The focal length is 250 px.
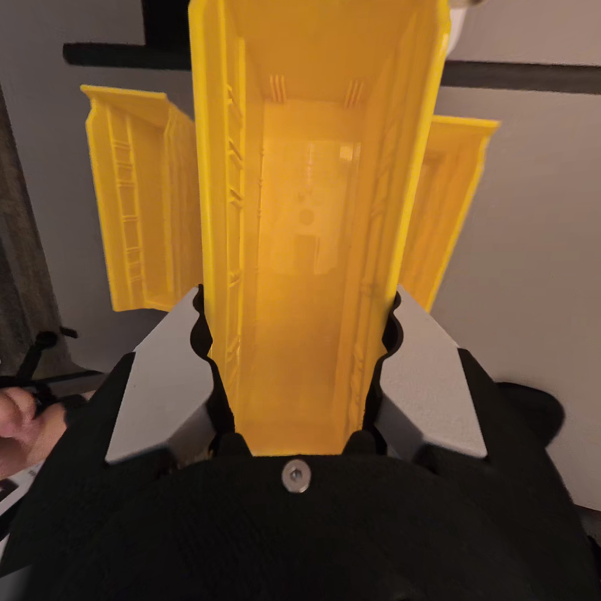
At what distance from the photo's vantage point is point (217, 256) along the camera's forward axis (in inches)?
4.89

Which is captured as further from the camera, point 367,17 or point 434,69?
point 367,17

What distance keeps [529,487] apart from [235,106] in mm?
186

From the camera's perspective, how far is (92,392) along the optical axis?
13.58 inches

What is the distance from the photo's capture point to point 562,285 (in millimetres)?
337

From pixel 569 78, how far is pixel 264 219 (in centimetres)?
36.9

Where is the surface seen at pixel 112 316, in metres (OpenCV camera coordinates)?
(-0.391, 0.034, 0.525)

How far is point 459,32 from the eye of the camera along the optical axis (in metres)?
0.275

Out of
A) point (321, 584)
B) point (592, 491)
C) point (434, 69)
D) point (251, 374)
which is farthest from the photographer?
point (592, 491)

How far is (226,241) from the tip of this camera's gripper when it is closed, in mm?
46

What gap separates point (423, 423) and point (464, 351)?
35 mm

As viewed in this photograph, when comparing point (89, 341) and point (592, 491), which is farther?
point (89, 341)

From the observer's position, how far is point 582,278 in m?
0.330

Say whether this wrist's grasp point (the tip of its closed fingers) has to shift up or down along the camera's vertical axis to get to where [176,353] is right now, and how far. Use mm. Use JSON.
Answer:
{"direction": "down", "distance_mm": 31}

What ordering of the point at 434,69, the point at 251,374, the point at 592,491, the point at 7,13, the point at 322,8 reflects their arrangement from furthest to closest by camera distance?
1. the point at 592,491
2. the point at 7,13
3. the point at 251,374
4. the point at 322,8
5. the point at 434,69

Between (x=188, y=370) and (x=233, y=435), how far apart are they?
2.8 cm

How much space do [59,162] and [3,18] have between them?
0.623ft

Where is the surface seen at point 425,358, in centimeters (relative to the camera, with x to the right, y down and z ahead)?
(4.1, 1.9, 8.2)

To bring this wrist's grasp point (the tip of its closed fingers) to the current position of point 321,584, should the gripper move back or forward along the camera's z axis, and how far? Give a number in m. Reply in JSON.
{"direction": "back", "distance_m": 0.115}

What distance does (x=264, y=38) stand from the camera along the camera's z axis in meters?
0.136

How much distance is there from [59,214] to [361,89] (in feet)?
1.871

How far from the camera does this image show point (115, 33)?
346 mm

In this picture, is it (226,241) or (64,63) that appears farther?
(64,63)

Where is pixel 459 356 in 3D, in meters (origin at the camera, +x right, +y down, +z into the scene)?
(0.052, 0.018, 0.083)

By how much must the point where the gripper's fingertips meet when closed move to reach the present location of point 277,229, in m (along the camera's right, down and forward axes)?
(-0.017, -0.043, 0.048)

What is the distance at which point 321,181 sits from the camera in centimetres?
19.4

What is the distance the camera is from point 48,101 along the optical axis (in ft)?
1.302
